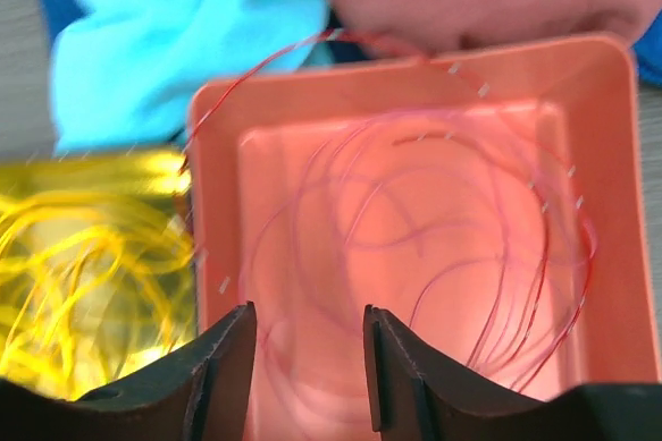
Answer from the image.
Measured against the yellow tray @ [143, 176] and the orange tray @ [568, 91], the gripper tips sit closer to the yellow tray.
